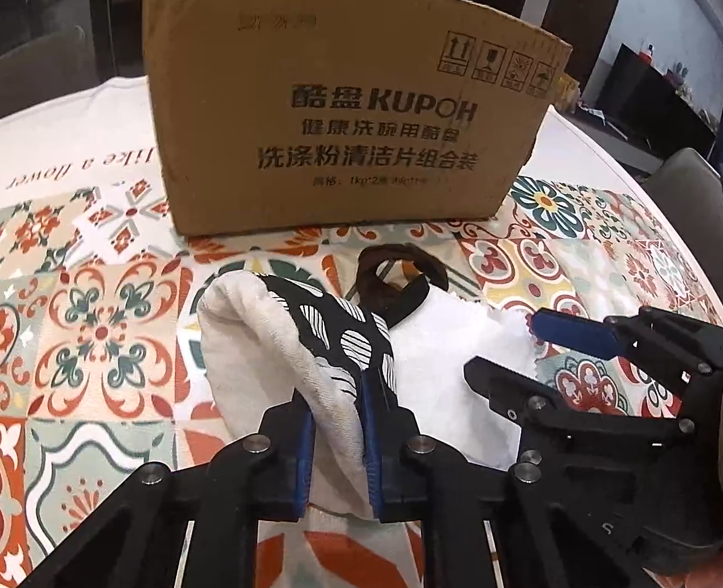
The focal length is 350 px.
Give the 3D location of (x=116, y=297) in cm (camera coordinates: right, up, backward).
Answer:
(-14.0, -0.2, -16.3)

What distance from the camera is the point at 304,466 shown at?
2.89 inches

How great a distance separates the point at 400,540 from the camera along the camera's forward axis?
0.122m

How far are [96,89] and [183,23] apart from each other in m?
0.446

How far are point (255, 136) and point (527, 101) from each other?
0.160 meters

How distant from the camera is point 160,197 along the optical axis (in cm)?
21.6

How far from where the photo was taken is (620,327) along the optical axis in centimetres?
13.6

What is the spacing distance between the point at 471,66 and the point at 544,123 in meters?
0.458

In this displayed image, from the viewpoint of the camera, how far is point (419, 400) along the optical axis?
15.9cm

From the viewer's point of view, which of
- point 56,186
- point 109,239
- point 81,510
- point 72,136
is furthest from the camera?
point 72,136

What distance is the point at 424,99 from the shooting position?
0.519 ft

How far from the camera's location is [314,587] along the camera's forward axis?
0.339ft

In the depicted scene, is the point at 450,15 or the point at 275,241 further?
the point at 275,241

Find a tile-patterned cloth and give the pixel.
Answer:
[31,330]

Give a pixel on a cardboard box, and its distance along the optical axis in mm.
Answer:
(342, 121), 159 mm

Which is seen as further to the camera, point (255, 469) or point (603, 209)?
point (603, 209)

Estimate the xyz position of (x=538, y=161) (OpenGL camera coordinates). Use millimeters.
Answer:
(221, 161, -368)

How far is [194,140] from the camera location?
141mm

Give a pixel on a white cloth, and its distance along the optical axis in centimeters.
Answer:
[450, 359], 17.2 centimeters

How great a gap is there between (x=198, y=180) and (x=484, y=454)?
19.8 centimetres

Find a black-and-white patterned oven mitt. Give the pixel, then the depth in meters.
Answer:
[286,342], 0.097 meters
